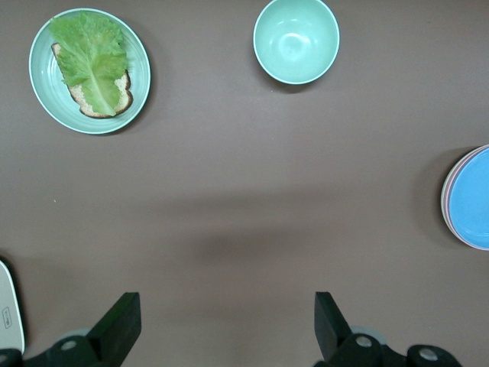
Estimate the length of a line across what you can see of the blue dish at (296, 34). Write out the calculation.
Real span ≈ 13.5 cm
Edge pixels: (253, 42), (338, 42)
Span in pixels = 338 − 253 = 85 px
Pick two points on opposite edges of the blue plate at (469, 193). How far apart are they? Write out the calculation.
Real span ≈ 15.5 cm
Edge pixels: (468, 162), (468, 244)
Span in pixels = 244 − 162 = 82 px
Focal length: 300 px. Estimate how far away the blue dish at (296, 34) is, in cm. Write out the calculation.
Depth = focal length × real span / span in pixels = 300 × 13.5 / 85 = 47.6 cm
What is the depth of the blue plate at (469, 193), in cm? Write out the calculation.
Depth = focal length × real span / span in pixels = 300 × 15.5 / 82 = 56.7 cm
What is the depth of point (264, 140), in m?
0.535
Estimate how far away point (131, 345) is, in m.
0.137
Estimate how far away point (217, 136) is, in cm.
53.3
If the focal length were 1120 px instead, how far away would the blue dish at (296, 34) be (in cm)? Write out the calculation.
Depth = focal length × real span / span in pixels = 1120 × 13.5 / 85 = 177.9 cm
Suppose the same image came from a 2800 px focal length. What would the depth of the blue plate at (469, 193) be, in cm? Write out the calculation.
Depth = focal length × real span / span in pixels = 2800 × 15.5 / 82 = 529.3 cm
